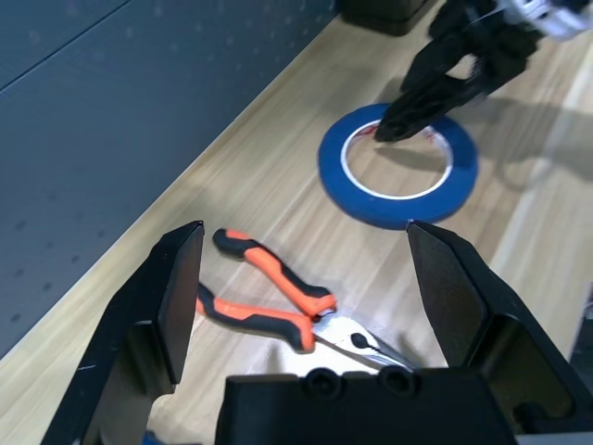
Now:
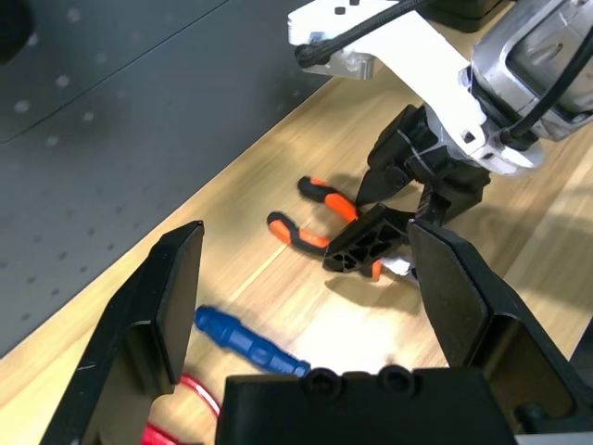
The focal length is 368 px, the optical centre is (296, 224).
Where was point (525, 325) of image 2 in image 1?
on the gripper
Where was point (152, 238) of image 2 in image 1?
[43, 327]
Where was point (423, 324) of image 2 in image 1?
hidden
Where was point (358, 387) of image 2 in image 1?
on the gripper
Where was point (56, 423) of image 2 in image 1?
on the gripper
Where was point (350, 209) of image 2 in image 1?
[271, 264]
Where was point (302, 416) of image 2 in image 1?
on the gripper
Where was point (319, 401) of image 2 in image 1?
on the gripper
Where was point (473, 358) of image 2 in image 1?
on the gripper
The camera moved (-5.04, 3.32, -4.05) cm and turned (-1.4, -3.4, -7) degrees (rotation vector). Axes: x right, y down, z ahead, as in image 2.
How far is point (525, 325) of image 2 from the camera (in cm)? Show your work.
Same point in image 1: it moves with the camera, so can't triangulate
Depth by eye ≈ 7.7 cm
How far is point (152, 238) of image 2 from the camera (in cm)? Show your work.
Same point in image 1: (43, 327)
Lens distortion: small
Corrected for the turn = (43, 327) rotated by (1.4, 3.4, 7) degrees = (66, 285)
Shift in x = 66 − 152 = -86 px
Pixels from centre = 66 − 296 = -230 px
Depth = (focal length × move right − pixels from centre × move ahead) ÷ shift = (368 × (-5.04) − (-230) × (-4.05)) ÷ (-86) = (-1854.72 − 931.5) ÷ (-86) = -2786.22 ÷ (-86) = 32.4 cm
